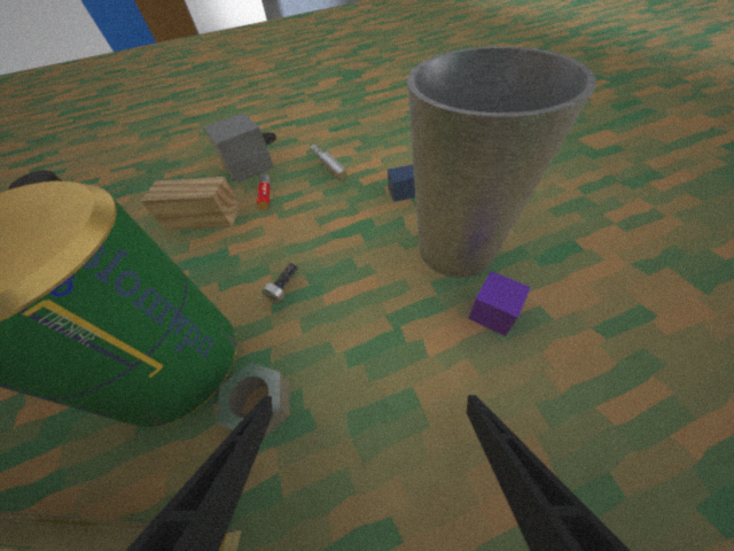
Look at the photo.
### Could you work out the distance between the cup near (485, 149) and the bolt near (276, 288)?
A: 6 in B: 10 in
A: 6 in

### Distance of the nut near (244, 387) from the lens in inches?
6 in

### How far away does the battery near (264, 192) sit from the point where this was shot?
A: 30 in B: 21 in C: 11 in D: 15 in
C: 11 in

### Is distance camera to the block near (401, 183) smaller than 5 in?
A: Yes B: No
B: No

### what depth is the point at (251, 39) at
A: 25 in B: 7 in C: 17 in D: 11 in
A: 25 in

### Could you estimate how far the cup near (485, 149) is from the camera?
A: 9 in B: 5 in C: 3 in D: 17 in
B: 5 in

